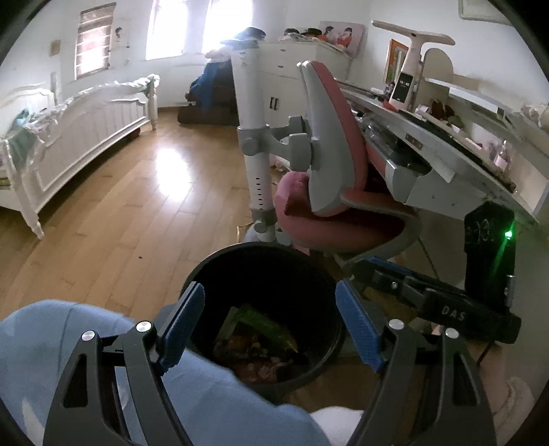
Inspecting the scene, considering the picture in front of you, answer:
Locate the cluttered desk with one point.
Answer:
[446, 151]

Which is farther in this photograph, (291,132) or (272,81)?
(272,81)

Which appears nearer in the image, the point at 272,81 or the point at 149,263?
the point at 149,263

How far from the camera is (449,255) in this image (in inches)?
21.14

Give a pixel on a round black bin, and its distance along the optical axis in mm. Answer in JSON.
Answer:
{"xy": [240, 261], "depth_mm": 419}

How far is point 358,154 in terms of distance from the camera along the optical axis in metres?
0.38

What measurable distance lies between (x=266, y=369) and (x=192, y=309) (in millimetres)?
418

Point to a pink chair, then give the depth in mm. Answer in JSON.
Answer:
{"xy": [329, 192], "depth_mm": 477}

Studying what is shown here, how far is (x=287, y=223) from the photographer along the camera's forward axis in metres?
0.60

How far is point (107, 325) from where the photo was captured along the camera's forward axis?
0.15m

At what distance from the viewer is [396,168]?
259 mm

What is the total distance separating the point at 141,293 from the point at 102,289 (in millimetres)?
213

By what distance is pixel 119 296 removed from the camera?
0.69 m

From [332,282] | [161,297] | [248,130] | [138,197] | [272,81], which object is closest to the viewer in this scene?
[332,282]

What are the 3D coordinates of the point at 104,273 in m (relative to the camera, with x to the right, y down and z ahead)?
(-0.761, 0.200, 0.742)

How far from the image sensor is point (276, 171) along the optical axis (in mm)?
1584

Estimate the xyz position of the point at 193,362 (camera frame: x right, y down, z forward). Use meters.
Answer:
(-0.068, 0.118, 0.153)

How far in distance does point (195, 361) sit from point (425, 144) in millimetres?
343

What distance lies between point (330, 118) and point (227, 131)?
82.19 inches

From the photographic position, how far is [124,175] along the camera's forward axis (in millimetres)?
1324
